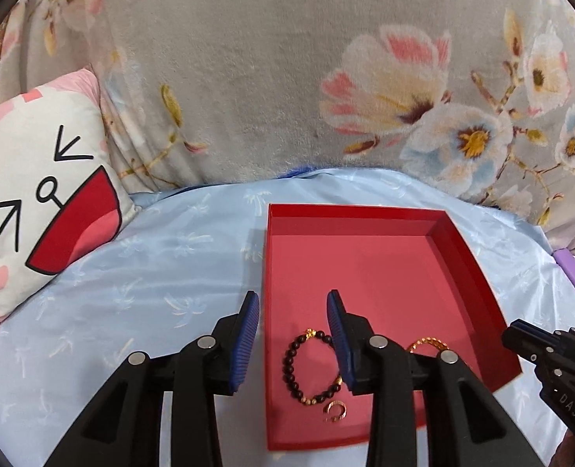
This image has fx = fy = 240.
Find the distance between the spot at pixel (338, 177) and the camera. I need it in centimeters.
36.2 cm

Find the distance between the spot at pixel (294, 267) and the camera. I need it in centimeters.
27.0 cm

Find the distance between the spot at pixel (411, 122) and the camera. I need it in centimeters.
29.1 cm

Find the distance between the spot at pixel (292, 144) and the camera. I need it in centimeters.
34.9 cm

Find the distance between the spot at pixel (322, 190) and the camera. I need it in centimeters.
35.7 cm

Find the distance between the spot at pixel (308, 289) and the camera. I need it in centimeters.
25.0 cm

